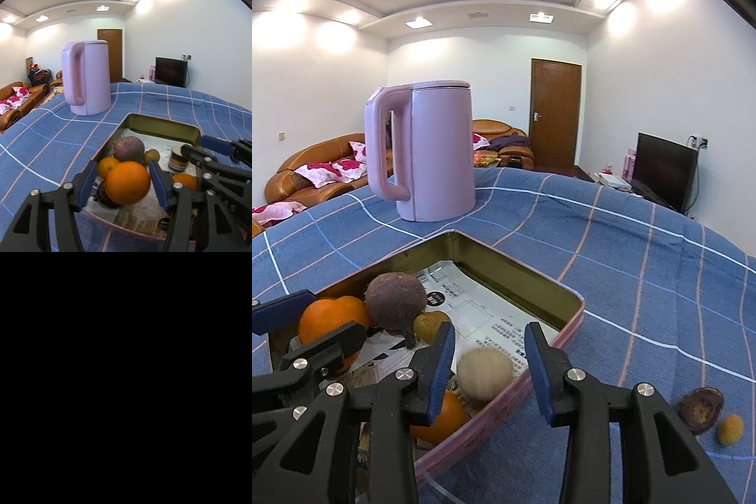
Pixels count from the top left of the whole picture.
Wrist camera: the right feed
In camera coordinates, the point at [370, 84] has a depth of 2.77 m.
Comparing the point at [404, 200] and the point at [373, 78], the smaller distance from the camera belongs to the point at [404, 200].
From the viewpoint of this photo, the point at [434, 210] is 0.34 m away.
The camera sees the point at [543, 146] at a depth of 3.90 m.
The camera is separated from the point at [519, 164] by 3.06 m.
In this image, the depth of the point at [671, 304] is roughly 0.21 m.
